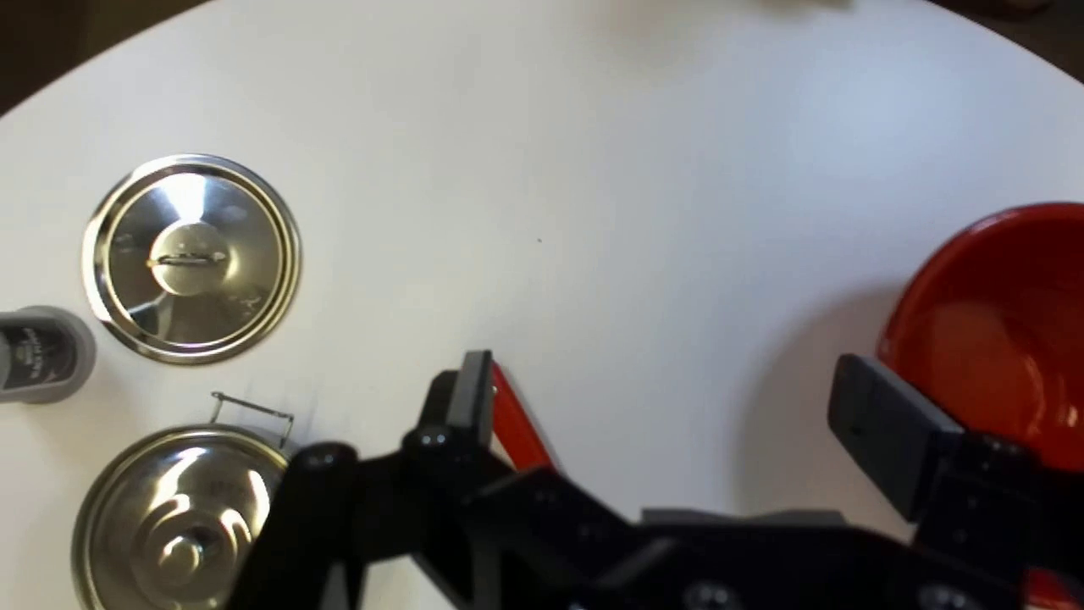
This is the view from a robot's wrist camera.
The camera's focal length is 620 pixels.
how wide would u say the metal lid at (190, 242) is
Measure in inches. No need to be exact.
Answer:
4in or so.
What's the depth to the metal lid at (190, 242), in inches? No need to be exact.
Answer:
12in.
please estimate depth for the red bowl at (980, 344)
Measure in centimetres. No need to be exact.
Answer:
Around 31cm.
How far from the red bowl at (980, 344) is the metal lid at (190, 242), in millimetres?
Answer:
It's about 395mm.
